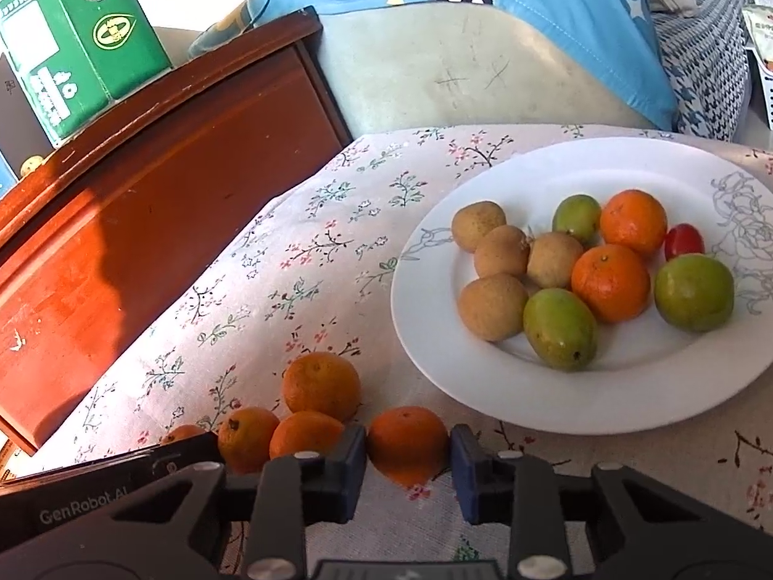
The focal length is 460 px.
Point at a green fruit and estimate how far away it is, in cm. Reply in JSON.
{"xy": [561, 326], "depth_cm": 15.7}
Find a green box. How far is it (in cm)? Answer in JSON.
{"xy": [81, 44], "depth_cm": 23.1}
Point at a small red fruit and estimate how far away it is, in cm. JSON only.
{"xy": [684, 239], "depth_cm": 16.8}
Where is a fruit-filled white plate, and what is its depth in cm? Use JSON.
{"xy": [650, 376], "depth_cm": 14.7}
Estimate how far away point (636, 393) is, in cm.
14.4
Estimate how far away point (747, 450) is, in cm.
12.1
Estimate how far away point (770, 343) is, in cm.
12.7
